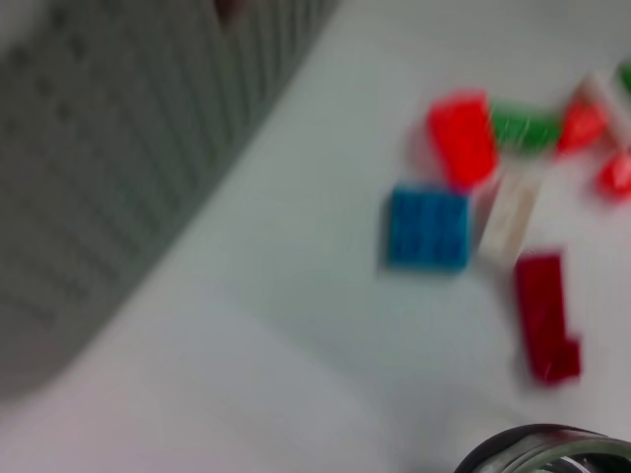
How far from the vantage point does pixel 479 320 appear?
0.243 meters

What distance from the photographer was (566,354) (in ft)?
0.764

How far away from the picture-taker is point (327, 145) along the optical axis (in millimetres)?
259

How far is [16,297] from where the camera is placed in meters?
0.154

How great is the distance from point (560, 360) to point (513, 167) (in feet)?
0.272

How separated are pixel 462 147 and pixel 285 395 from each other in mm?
122

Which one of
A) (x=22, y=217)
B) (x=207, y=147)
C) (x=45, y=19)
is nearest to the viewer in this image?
(x=45, y=19)

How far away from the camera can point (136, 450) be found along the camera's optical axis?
0.227 m

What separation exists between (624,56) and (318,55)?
0.138 m

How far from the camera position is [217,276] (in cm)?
24.4

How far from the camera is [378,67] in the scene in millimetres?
268

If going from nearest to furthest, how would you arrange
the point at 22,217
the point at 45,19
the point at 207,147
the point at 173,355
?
the point at 45,19
the point at 22,217
the point at 207,147
the point at 173,355

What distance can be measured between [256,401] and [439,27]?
0.598 ft

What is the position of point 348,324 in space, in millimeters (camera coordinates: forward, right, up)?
(241, 16, -34)

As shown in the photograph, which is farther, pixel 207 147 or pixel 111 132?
pixel 207 147

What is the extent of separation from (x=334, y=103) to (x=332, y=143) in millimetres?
19

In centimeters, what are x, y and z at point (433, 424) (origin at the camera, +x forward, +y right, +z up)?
(23.3, 4.8, -7.1)

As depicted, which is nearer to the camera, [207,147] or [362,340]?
[207,147]

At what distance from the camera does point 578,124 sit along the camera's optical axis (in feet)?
0.815

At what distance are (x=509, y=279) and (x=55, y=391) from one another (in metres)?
0.184

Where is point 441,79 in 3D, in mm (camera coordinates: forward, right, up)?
(268, 59, 72)

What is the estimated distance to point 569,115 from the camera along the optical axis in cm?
25.2
